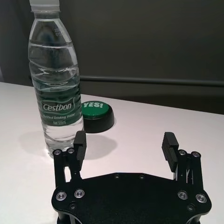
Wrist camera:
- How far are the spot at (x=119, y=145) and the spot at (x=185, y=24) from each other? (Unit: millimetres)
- 594 mm
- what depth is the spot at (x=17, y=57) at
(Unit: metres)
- 0.677 m
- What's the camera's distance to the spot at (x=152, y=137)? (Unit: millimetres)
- 348 mm
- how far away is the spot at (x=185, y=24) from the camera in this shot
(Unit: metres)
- 0.691 m
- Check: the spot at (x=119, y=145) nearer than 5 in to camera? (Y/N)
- N
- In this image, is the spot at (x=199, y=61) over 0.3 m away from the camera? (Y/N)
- Y
